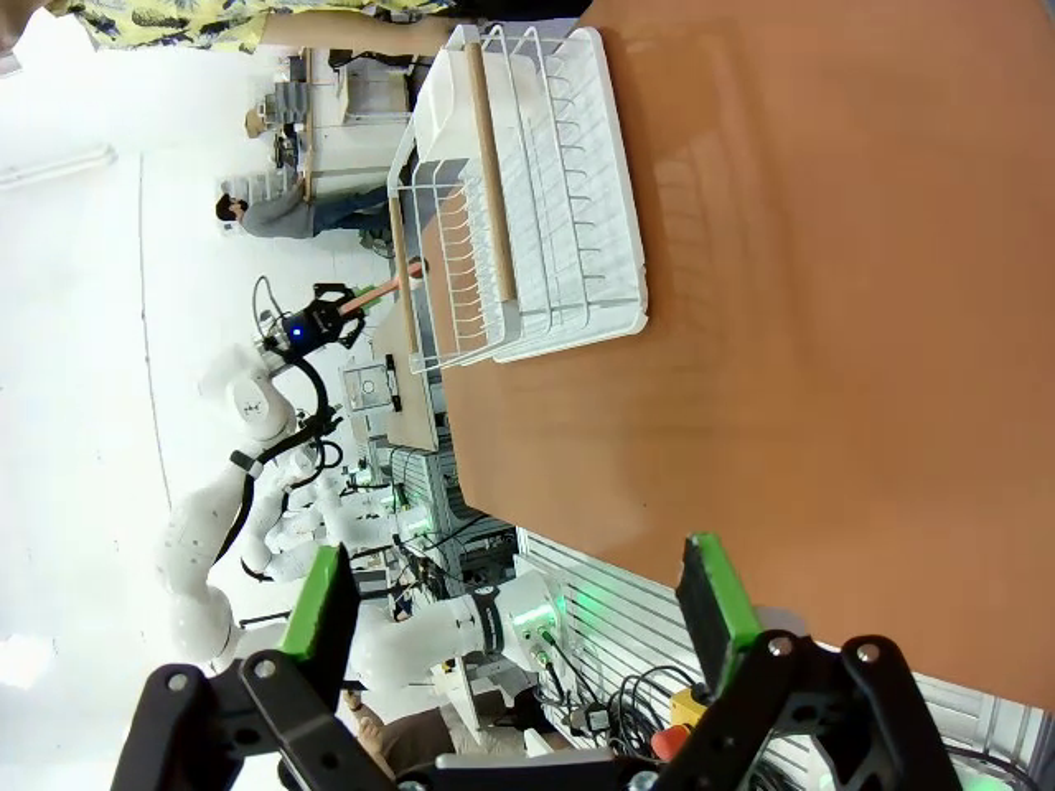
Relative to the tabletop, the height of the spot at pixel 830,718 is 24 cm.
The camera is 31 cm above the tabletop.
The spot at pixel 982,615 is 0 cm above the tabletop.
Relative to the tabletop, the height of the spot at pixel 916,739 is 24 cm.
